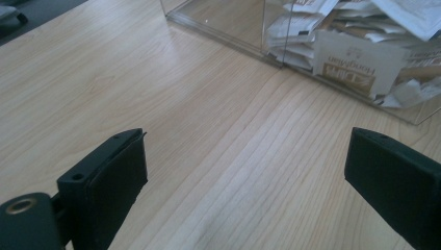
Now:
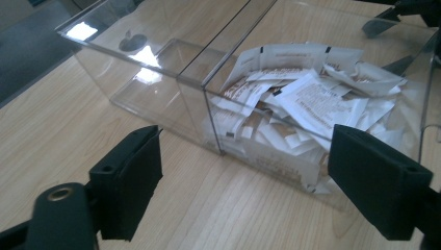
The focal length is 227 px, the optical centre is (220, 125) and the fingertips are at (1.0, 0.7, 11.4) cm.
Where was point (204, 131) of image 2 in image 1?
[270, 38]
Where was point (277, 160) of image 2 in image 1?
[352, 60]
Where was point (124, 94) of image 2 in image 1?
[186, 8]
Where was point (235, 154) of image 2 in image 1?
[298, 66]
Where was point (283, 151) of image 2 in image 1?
[366, 42]
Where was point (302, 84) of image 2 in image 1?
out of view
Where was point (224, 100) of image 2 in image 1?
[296, 5]
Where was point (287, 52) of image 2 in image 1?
out of view
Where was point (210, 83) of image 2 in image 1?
out of view
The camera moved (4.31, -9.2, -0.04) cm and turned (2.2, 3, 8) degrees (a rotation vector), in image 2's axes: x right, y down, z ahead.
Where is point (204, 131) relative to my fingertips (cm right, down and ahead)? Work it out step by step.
Match in image 1: (270, 38)
Lens distortion: small
Without the rotation = (270, 38) rotated by (-2.2, -3, -8) degrees = (245, 43)
Parallax in y = 43 - 131 = -88 px
Pixels from centre = 43 - 125 = -82 px
Depth = (focal length · move down - pixels from centre · move ahead) / parallax = (227 · (-9.2) - (-82) · (-0.04)) / (-88) = (-2088.4 - 3.28) / (-88) = -2091.68 / (-88) = 23.8 cm
Right of the camera = (x - centre x) · depth / focal length = (204 - 220) · 23.8 / 227 = -1.7 cm
Down from the camera = (y - centre y) · depth / focal length = (131 - 125) · 23.8 / 227 = 0.6 cm
From the fingertips = (right, down, depth) - fingertips = (-1.7, 0.6, 23.8) - (1.0, 0.7, 11.4) = (-2.7, -0.1, 12.4) cm
If I closed now, would that point be between the fingertips? no
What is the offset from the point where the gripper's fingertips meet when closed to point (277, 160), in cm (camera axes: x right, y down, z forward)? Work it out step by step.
Match in image 1: (352, 60)
Lens distortion: small
Without the rotation = (352, 60) rotated by (-2.2, -3, -8) degrees = (326, 55)
Parallax in y = 55 - 160 = -105 px
Pixels from centre = 55 - 125 = -70 px
Depth = (focal length · move down - pixels from centre · move ahead) / parallax = (227 · (-9.2) - (-70) · (-0.04)) / (-105) = (-2088.4 - 2.8) / (-105) = -2091.2 / (-105) = 19.9 cm
Right of the camera = (x - centre x) · depth / focal length = (277 - 220) · 19.9 / 227 = 5.0 cm
Down from the camera = (y - centre y) · depth / focal length = (160 - 125) · 19.9 / 227 = 3.1 cm
From the fingertips = (right, down, depth) - fingertips = (5.0, 3.1, 19.9) - (1.0, 0.7, 11.4) = (4.0, 2.4, 8.5) cm
If I closed now, would that point be between the fingertips? no
